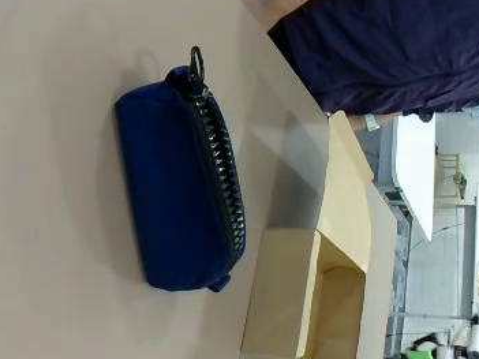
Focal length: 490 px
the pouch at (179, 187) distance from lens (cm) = 46.1
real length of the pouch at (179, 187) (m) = 0.205
